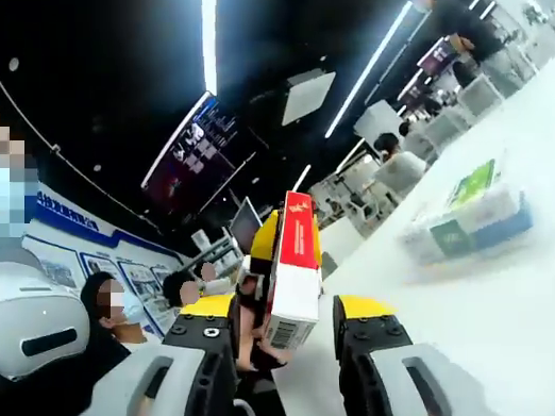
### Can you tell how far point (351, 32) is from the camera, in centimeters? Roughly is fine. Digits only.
250

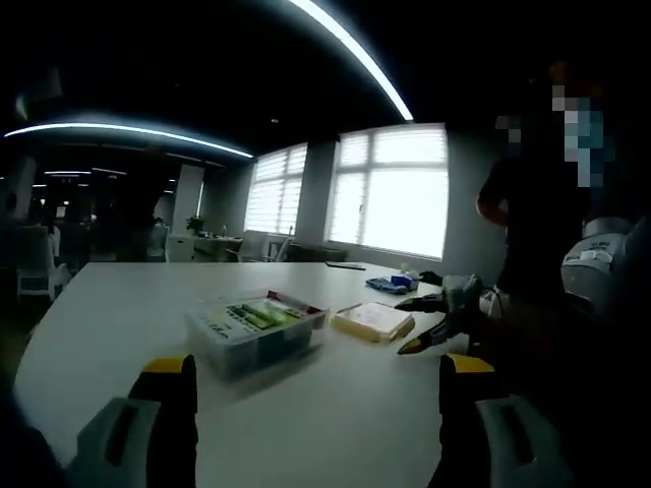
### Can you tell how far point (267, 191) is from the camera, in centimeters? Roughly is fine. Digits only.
426

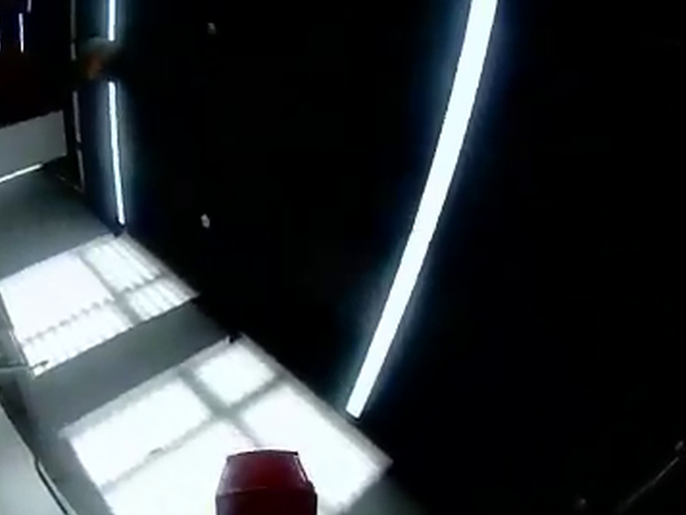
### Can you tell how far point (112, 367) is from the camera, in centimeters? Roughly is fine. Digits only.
297

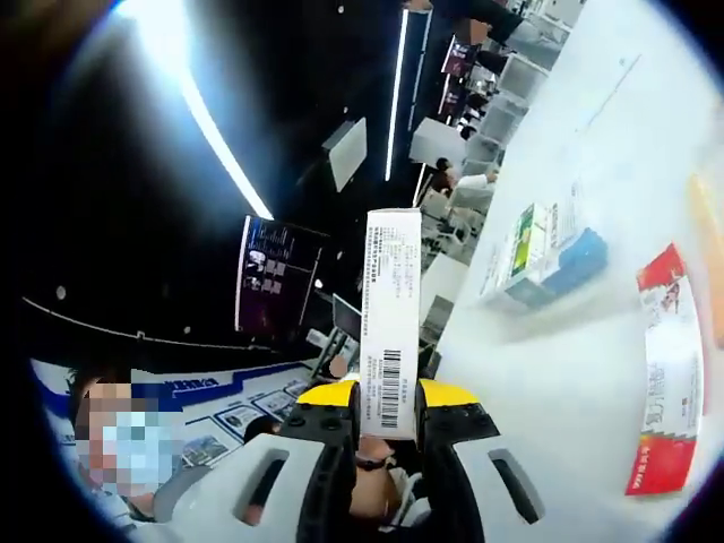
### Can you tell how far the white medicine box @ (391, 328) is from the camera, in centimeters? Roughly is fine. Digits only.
11

